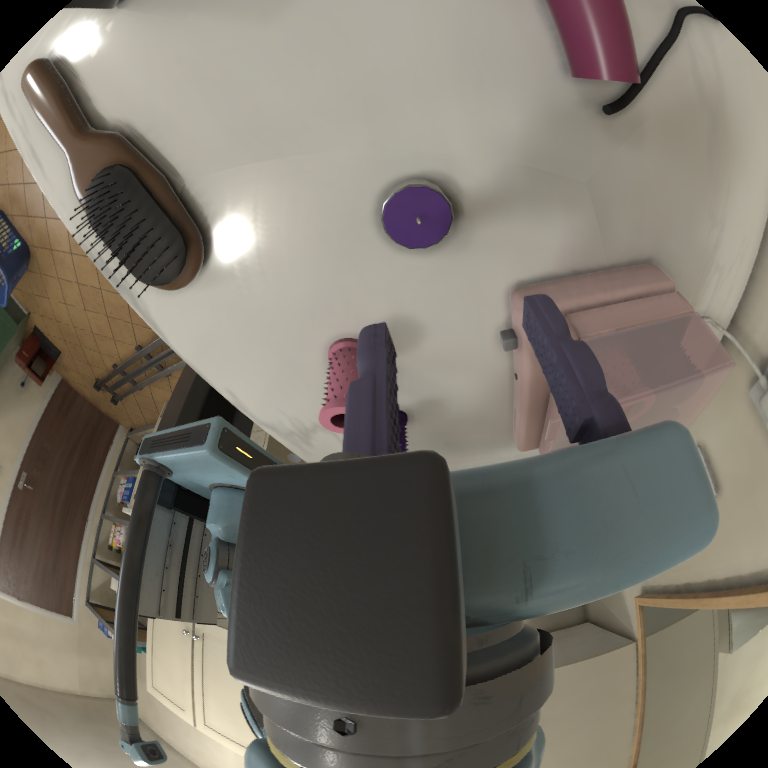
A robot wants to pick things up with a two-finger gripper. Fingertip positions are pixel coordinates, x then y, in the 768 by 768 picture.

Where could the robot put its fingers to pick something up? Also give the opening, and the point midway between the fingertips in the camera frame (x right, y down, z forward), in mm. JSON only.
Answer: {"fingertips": [[363, 229], [467, 198]], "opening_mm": 59, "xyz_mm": [17, -92, 141]}

